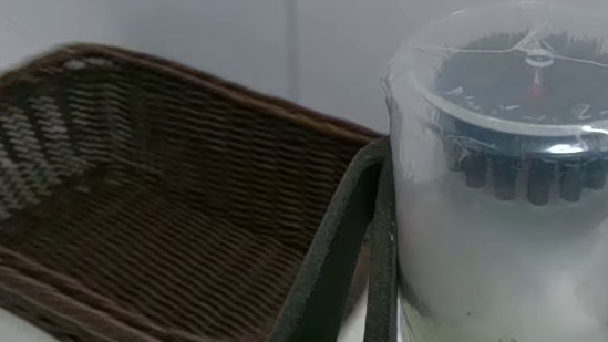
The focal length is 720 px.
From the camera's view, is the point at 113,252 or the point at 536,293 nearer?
the point at 536,293

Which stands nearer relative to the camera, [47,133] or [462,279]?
[462,279]

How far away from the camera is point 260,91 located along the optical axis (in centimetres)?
50.6

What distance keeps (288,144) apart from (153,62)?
0.393 feet

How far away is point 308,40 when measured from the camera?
463mm

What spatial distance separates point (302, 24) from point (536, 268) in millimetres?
380

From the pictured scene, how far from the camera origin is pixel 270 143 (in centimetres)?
49.5

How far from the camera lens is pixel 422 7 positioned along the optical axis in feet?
1.32

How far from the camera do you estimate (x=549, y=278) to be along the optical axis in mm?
98

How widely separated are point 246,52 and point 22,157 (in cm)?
17.7

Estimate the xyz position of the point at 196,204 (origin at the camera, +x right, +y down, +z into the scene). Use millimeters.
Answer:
(-77, 25, 569)

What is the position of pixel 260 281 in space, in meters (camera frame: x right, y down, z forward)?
(-0.027, 0.075, 0.501)

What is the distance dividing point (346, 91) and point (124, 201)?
215 millimetres

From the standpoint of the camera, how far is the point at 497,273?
10.1 centimetres

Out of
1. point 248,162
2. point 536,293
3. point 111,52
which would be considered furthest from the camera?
point 111,52

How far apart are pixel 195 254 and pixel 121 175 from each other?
10.9 centimetres

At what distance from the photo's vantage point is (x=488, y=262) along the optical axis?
100 mm

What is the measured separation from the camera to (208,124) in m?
0.53

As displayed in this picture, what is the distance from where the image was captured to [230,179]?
53.5cm

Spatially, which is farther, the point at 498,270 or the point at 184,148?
the point at 184,148

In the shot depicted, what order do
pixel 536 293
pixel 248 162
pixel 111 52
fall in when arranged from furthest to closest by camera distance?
pixel 111 52, pixel 248 162, pixel 536 293

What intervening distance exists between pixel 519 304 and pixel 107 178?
52.5cm

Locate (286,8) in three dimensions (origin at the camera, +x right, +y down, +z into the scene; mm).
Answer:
(-9, -101, 464)
